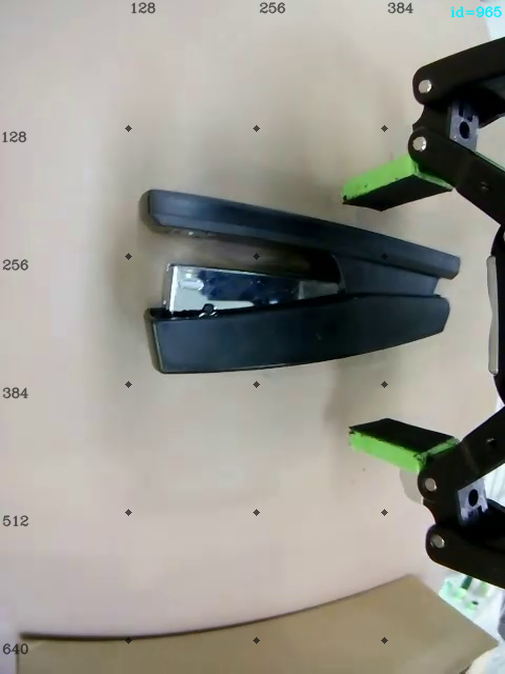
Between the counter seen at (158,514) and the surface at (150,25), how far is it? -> 200 millimetres
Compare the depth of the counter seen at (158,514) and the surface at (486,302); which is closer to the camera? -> the counter seen at (158,514)
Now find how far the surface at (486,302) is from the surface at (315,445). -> 126 millimetres
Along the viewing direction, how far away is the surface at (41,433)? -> 123 millimetres
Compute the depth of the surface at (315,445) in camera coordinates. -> 163 millimetres
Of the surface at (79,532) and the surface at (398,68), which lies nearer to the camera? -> the surface at (79,532)
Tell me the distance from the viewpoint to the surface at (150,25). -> 113 millimetres
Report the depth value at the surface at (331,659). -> 137 millimetres
